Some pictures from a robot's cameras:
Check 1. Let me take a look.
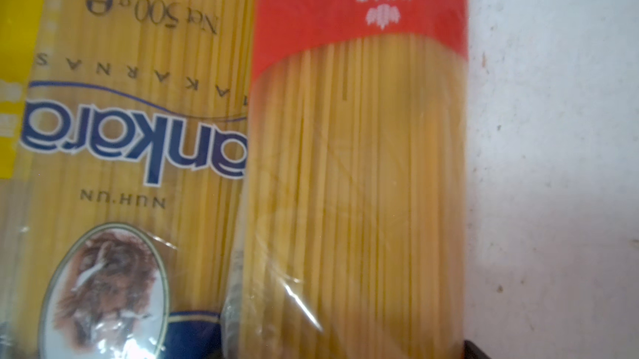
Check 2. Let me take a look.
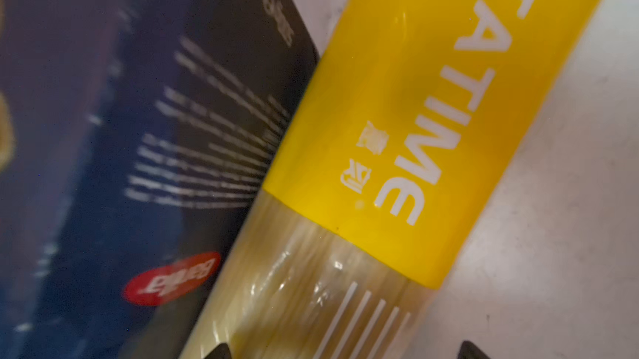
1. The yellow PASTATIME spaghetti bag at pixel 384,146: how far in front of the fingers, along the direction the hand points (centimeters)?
2.4
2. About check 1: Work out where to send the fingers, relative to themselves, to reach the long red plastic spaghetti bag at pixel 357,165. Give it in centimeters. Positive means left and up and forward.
[-0.6, +6.6, +1.1]
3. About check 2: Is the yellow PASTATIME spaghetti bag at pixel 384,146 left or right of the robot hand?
right
